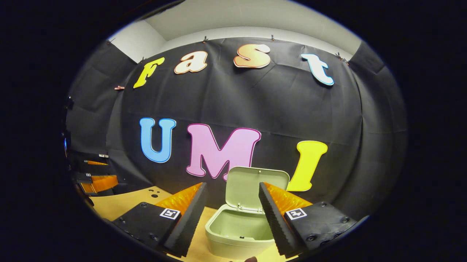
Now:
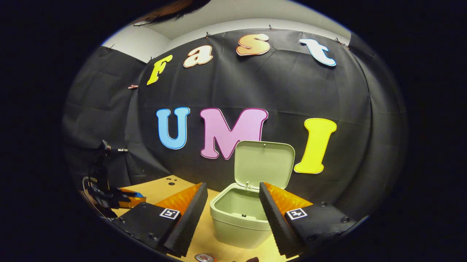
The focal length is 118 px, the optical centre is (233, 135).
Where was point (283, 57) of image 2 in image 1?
[282, 73]
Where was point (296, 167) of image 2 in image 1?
[286, 187]
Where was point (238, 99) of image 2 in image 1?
[229, 116]
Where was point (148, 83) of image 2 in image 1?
[135, 86]
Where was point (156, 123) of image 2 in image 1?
[139, 132]
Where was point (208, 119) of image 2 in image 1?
[196, 135]
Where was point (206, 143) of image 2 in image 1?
[192, 160]
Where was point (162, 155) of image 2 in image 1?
[144, 165]
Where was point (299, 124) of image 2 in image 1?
[291, 146]
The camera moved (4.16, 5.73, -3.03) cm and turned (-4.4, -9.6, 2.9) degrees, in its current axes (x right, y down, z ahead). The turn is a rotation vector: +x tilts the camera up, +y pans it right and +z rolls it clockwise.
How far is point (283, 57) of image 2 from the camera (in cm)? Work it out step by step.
Match in image 1: (282, 73)
Lens distortion: too large to triangulate
Depth by eye ≈ 41.1 cm
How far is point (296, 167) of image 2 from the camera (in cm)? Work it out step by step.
Match in image 1: (286, 187)
Lens distortion: too large to triangulate
Depth by eye ≈ 46.5 cm
